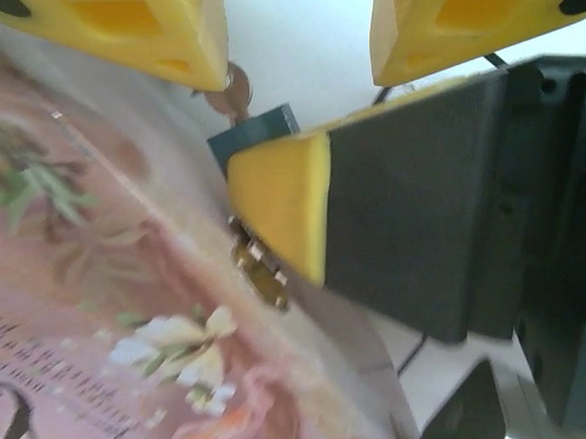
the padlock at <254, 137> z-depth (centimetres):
12.5
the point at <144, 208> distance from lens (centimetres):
10.5
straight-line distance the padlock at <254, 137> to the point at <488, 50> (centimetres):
6.5
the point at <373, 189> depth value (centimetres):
9.7
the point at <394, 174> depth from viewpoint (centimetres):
9.5
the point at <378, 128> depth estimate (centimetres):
9.3
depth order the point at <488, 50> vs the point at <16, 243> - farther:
point at <16, 243>
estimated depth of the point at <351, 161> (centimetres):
9.7
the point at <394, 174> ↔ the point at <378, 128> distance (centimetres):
1.0
